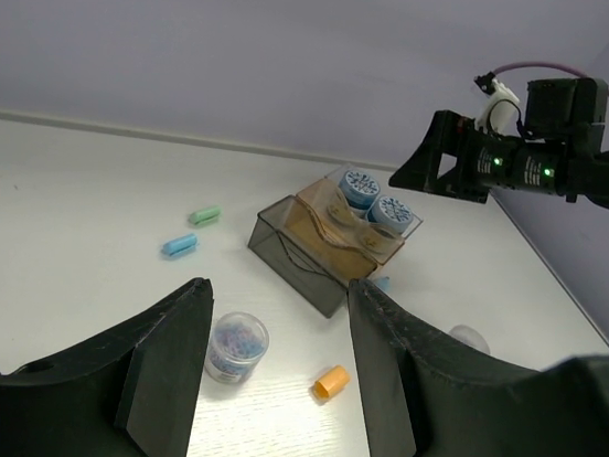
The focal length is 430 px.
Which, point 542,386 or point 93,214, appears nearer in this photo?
point 542,386

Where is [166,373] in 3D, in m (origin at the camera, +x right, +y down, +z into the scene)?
(-0.032, 0.033, 0.097)

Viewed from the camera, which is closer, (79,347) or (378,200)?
(79,347)

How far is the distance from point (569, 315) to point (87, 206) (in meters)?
0.813

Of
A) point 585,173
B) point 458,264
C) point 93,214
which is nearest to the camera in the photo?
point 585,173

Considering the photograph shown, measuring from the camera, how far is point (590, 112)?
1.380 ft

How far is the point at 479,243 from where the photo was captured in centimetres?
83.5

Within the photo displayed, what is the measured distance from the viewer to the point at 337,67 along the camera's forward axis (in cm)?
75.1

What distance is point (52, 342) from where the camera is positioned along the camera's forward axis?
413 mm

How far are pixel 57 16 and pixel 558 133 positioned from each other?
0.632 metres

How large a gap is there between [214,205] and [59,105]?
29.8cm

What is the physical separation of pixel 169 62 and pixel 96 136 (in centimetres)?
15.8

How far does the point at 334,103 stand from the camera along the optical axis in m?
0.803

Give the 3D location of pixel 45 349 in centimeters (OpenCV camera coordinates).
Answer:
(-25.0, 11.7, 40.5)

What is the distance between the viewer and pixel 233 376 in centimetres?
43.8

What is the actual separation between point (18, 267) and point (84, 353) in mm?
457

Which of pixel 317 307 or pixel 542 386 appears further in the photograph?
pixel 317 307

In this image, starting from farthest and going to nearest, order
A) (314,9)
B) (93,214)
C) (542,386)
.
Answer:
1. (314,9)
2. (93,214)
3. (542,386)

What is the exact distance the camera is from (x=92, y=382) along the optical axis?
0.209ft

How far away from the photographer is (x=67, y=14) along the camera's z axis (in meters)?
0.577

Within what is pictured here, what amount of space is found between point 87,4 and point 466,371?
2.229 ft

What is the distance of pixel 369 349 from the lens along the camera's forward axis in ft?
0.355

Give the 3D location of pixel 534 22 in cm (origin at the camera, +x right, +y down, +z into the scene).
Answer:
(41.5, -37.1, 78.8)
